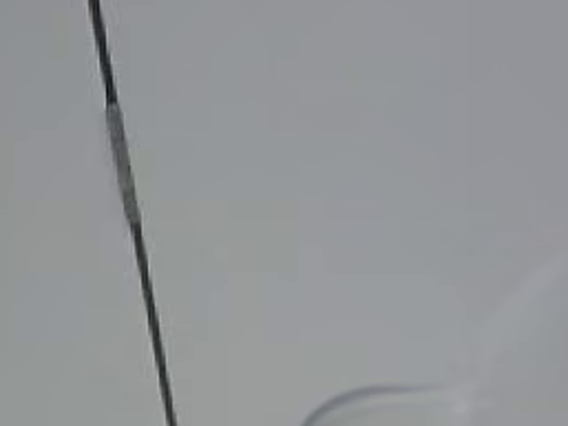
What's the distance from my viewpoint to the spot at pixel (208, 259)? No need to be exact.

0.40 m

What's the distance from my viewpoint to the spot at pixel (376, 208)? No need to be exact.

0.39 m

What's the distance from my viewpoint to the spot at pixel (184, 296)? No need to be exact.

0.40 m

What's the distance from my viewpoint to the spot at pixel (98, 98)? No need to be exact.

0.37 m

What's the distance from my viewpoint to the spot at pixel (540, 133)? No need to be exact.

0.38 m

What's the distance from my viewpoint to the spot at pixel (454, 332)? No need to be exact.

0.42 m

